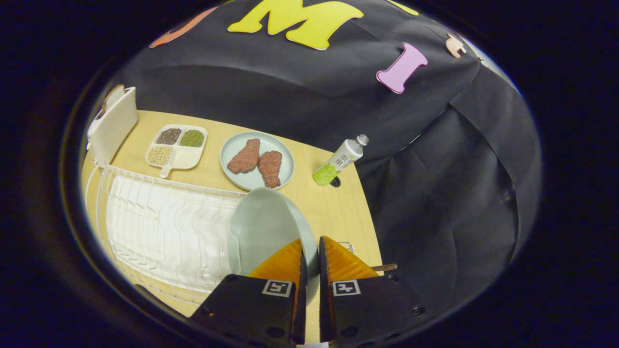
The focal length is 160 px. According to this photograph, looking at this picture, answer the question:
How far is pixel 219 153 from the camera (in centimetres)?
36.8

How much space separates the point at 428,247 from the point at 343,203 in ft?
1.966

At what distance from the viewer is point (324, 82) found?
42.7cm

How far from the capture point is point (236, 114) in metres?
0.469

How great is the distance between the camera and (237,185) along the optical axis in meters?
0.330

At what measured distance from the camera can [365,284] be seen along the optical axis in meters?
0.062

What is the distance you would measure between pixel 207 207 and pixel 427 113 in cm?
95.3

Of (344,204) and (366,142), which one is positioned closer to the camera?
(366,142)

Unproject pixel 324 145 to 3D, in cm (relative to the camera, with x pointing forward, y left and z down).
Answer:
(69.0, -4.9, -16.9)

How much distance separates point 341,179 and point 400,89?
495 millimetres

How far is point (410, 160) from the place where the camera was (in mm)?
729

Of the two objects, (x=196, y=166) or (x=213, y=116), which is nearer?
(x=196, y=166)

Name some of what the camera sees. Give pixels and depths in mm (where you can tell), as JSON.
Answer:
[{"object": "white wire dish rack", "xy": [159, 232]}, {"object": "tipped green bottle", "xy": [340, 160], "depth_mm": 387}, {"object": "wooden table", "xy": [333, 208], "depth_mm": 462}, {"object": "white toaster", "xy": [113, 123]}, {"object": "pale grey-green plate", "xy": [263, 227]}, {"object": "thin brown handle", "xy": [384, 267]}]

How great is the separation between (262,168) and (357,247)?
37.5 centimetres

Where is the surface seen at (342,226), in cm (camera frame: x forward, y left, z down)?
(43.3, -8.3, 16.5)

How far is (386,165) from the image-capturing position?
854 mm

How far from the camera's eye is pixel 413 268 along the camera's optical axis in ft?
1.910

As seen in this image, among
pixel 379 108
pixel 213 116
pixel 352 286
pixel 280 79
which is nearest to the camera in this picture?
pixel 352 286
